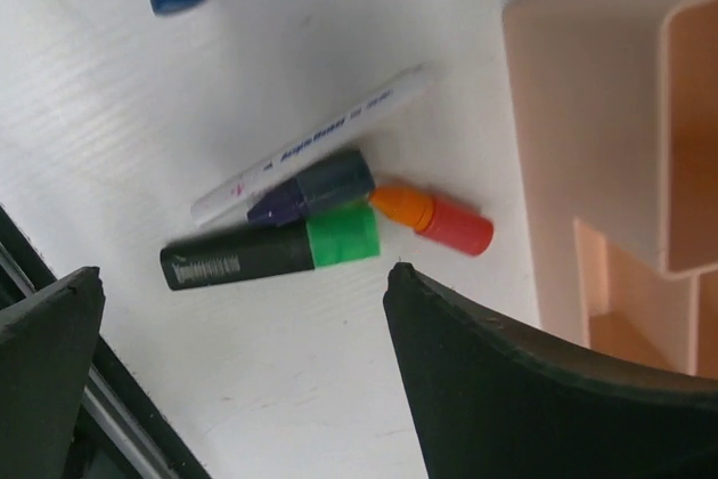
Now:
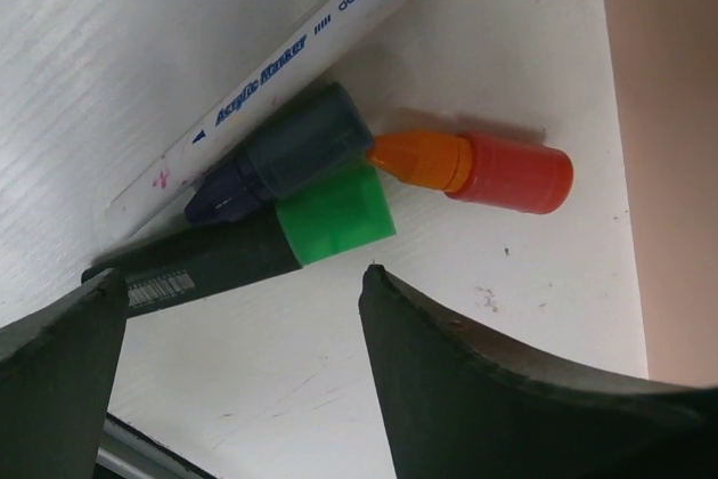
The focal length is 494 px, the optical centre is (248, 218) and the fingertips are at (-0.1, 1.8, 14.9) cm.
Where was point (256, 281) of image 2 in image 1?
[283, 273]
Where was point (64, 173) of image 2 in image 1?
[171, 175]
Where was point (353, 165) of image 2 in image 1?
[360, 203]
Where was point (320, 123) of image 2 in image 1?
[346, 170]
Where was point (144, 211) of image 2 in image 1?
[219, 209]
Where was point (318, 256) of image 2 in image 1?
[327, 262]
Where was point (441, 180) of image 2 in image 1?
[412, 220]
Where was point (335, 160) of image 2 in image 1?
[350, 196]
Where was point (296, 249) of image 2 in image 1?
[315, 254]
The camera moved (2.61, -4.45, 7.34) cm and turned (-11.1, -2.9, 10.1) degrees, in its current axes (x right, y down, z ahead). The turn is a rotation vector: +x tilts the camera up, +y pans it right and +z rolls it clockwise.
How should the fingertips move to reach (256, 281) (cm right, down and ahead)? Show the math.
In image 1: (283, 273)
Lens distortion: small
Without the rotation = (283, 273) rotated by (11.1, 2.9, -10.1) degrees = (309, 168)
Parallax in y = 168 - 281 = -113 px
Pixels from centre = 168 - 218 = -50 px
Depth = (focal length × move down - pixels from centre × move ahead) / parallax = (494 × (-4.45) - (-50) × 7.34) / (-113) = (-2198.3 - (-367)) / (-113) = -1831.3 / (-113) = 16.2 cm
Right of the camera = (x - centre x) × depth / focal length = (256 - 248) × 16.2 / 494 = 0.3 cm
Down from the camera = (y - centre y) × depth / focal length = (281 - 218) × 16.2 / 494 = 2.1 cm
From the fingertips = (right, down, depth) - fingertips = (0.3, 2.1, 16.2) - (-0.1, 1.8, 14.9) = (0.4, 0.3, 1.3) cm
Between the fingers? maybe
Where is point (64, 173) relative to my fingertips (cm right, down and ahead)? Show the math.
In image 1: (171, 175)
Lens distortion: small
Without the rotation = (171, 175) rotated by (11.1, 2.9, -10.1) degrees = (179, 89)
Parallax in x = 179 - 64 = 115 px
Pixels from centre = 179 - 248 = -69 px
Depth = (focal length × move right - pixels from centre × move ahead) / parallax = (494 × 2.61 - (-69) × 7.34) / 115 = (1289.34 - (-506.46)) / 115 = 1795.8 / 115 = 15.6 cm
Right of the camera = (x - centre x) × depth / focal length = (64 - 248) × 15.6 / 494 = -5.8 cm
Down from the camera = (y - centre y) × depth / focal length = (173 - 218) × 15.6 / 494 = -1.4 cm
From the fingertips = (right, down, depth) - fingertips = (-5.8, -1.4, 15.6) - (-0.1, 1.8, 14.9) = (-5.7, -3.2, 0.7) cm
Between the fingers? no
